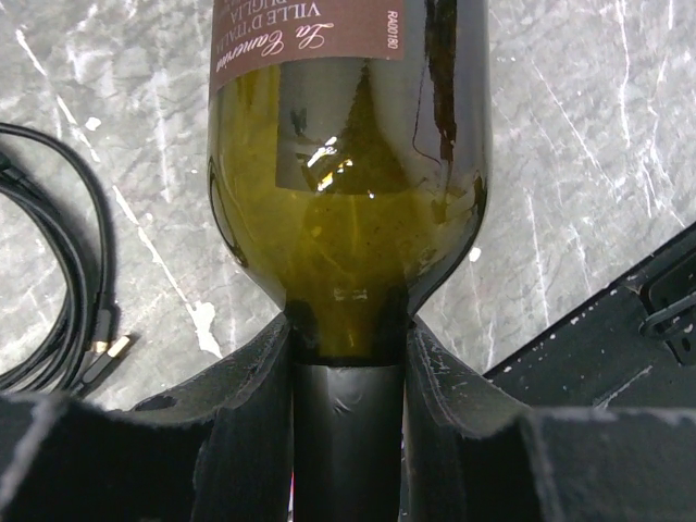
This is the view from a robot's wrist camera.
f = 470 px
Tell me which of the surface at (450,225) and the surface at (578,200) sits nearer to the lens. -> the surface at (450,225)
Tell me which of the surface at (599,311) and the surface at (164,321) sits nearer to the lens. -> the surface at (164,321)
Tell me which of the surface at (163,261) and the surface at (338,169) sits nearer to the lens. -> the surface at (338,169)
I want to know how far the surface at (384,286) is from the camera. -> 107 millimetres
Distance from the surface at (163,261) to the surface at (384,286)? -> 206 millimetres
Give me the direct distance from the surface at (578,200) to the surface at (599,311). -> 81 millimetres
